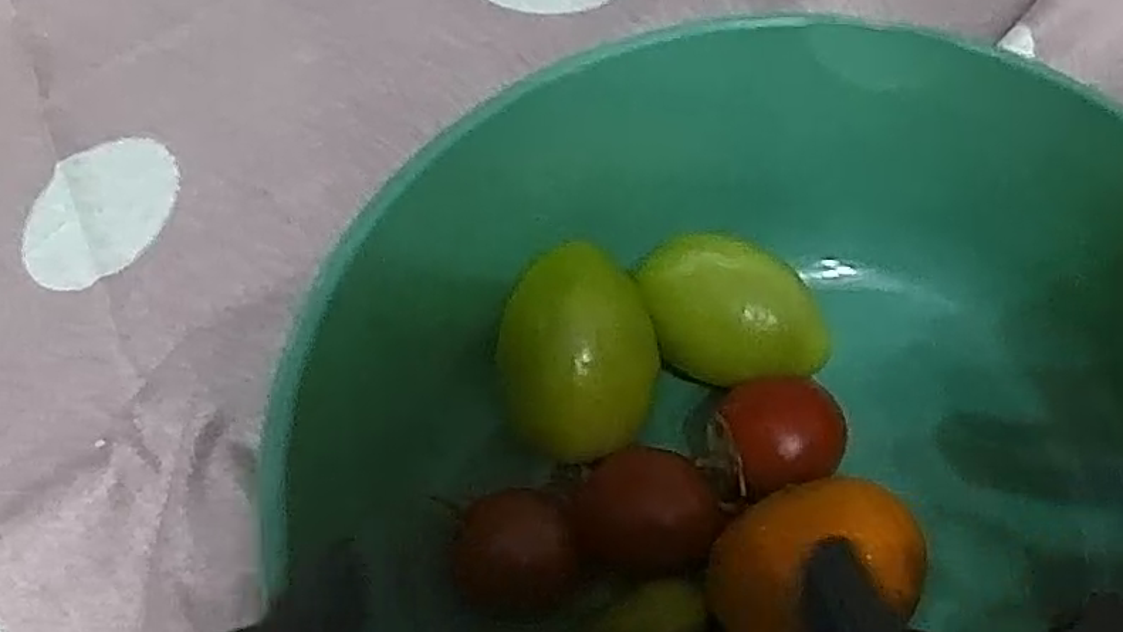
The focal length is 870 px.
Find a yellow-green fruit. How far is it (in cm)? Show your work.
Position in the image: (577, 350)
Edges: (578, 242), (578, 462)
Span in the image = 462 - 242 = 220 px
Physical span ≈ 5.1 cm
Depth = focal length × physical span / span in the image = 870 × 5.1 / 220 = 20.2 cm
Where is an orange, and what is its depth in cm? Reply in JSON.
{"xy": [758, 561], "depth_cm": 16.1}
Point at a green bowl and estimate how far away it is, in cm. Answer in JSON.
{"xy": [1042, 293], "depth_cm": 21.2}
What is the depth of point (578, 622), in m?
0.187
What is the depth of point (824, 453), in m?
0.192
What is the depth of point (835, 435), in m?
0.194
